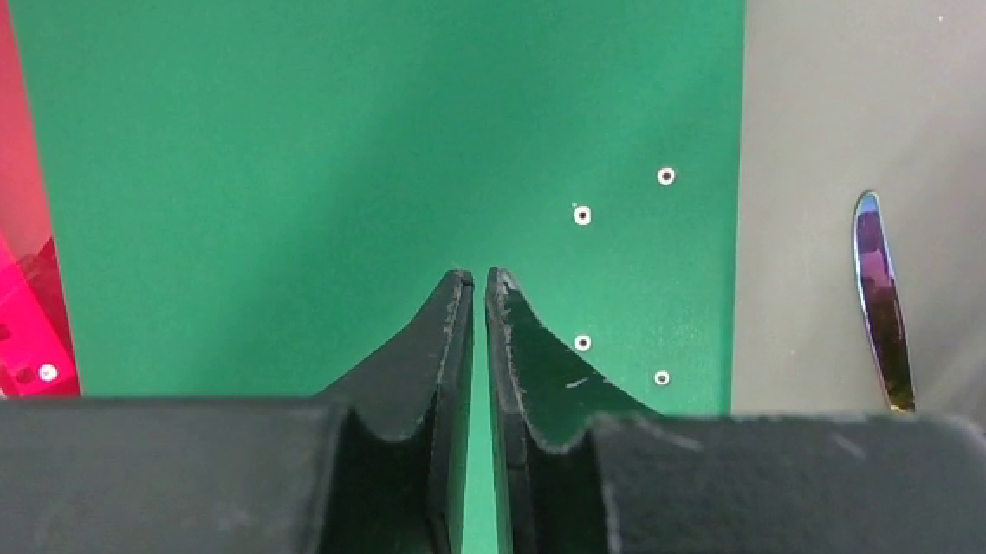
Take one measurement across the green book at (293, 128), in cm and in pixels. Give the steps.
Physical size ~ 27.8 cm
Opposite edges: (35, 128), (739, 128)
Size in pixels = 739 - 35 = 704 px
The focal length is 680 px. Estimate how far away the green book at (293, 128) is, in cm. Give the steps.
Depth = focal length * physical size / size in pixels = 680 * 27.8 / 704 = 26.9 cm
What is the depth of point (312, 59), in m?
0.26
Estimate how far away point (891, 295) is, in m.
0.35
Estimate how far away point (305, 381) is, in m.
0.29
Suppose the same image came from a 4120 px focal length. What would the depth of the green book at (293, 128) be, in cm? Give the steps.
Depth = focal length * physical size / size in pixels = 4120 * 27.8 / 704 = 162.7 cm
